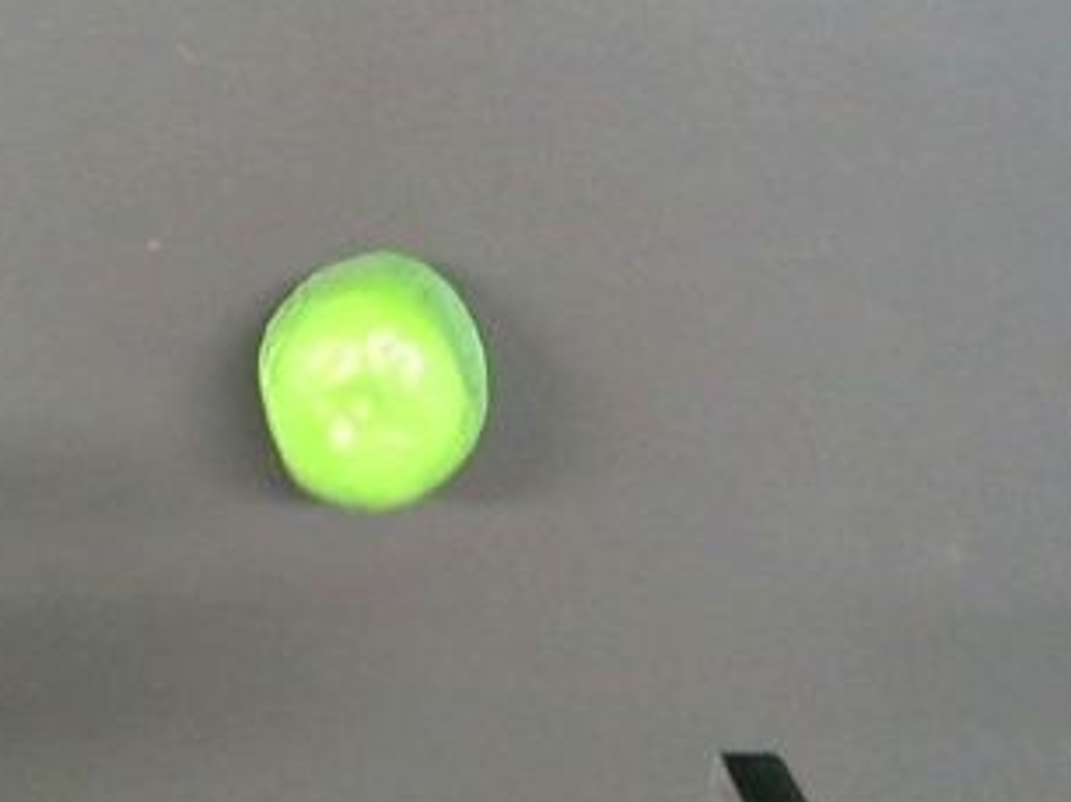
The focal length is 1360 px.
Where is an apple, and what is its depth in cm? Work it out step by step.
Location: (376, 383)
Endpoints: (344, 259), (406, 507)
Apparent size = sqrt((406 - 344)**2 + (507 - 259)**2) = 256 px
True size ~ 7.7 cm
Distance from the camera = focal length * true size / apparent size = 1360 * 7.7 / 256 = 40.9 cm
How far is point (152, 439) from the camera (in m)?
0.465
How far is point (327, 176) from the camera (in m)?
0.450
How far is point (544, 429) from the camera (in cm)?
46.3
